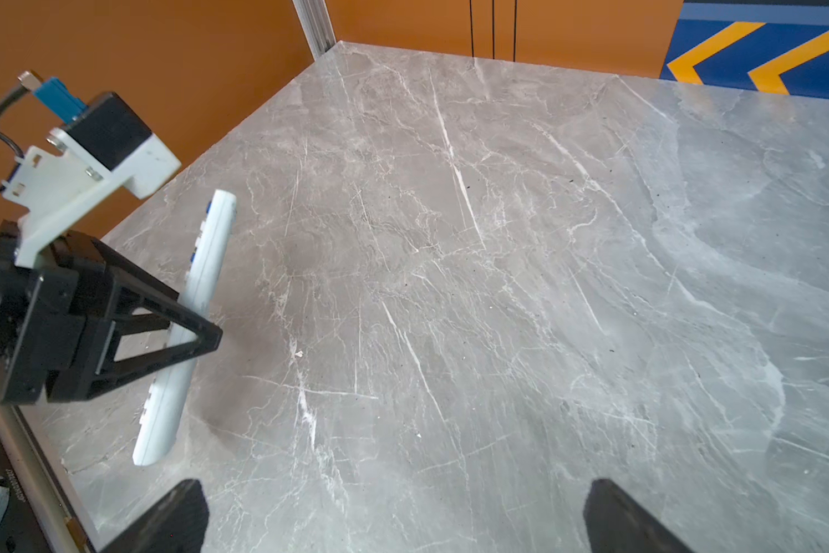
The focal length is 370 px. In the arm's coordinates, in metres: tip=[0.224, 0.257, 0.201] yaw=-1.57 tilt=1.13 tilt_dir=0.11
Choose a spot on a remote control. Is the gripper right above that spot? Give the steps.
Remote control: at (209, 252)
Spot straight below the gripper: (463, 552)
Error right in the image ≈ -0.140 m
Error up in the image ≈ 0.150 m
Image right, in the arm's axes = (cos(yaw), sin(yaw)) = (cos(-1.57), sin(-1.57)) = (0.001, -1.000)
Image up, in the arm's axes = (-sin(yaw), cos(yaw)) = (1.000, 0.001)
Move = error right * image right + error up * image up = -0.140 * (0.001, -1.000) + 0.150 * (1.000, 0.001) = (0.150, 0.140) m
New position = tip + move = (0.224, 0.257) + (0.150, 0.140) = (0.374, 0.397) m
Length of the move = sqrt(0.150^2 + 0.140^2) = 0.205 m
Lined up (within 0.02 m)? 0.205 >= 0.02, so no
